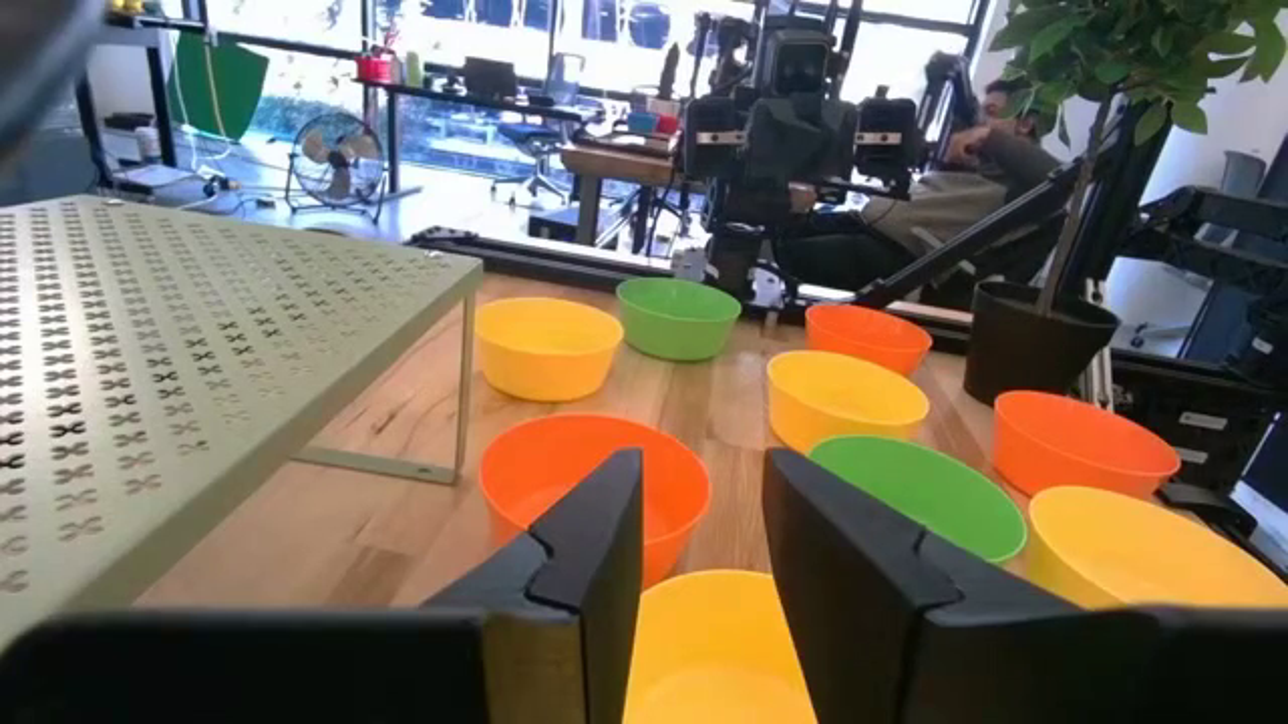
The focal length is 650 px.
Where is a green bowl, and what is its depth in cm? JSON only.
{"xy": [699, 304], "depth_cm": 66.9}
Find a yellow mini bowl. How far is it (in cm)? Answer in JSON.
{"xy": [538, 365], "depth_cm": 47.2}
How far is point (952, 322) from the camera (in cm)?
77.6
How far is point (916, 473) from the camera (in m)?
0.410
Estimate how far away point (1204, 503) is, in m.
0.477
